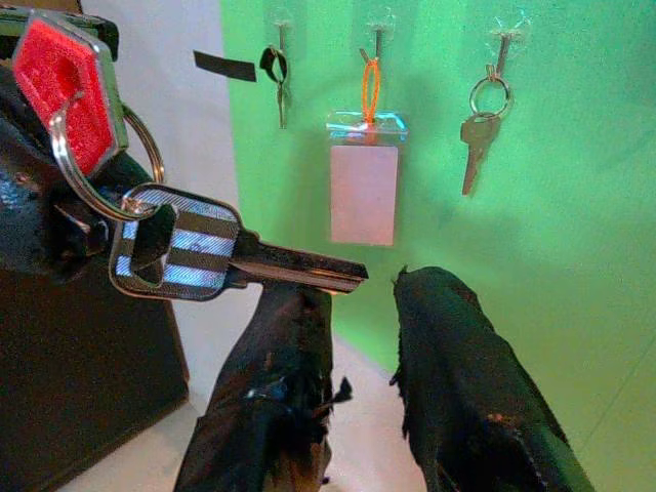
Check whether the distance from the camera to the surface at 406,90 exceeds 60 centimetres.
no

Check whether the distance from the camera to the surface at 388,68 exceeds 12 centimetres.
yes

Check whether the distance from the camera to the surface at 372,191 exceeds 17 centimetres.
yes

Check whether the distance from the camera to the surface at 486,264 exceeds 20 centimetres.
yes

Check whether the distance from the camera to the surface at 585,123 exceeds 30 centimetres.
no

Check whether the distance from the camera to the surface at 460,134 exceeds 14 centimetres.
yes

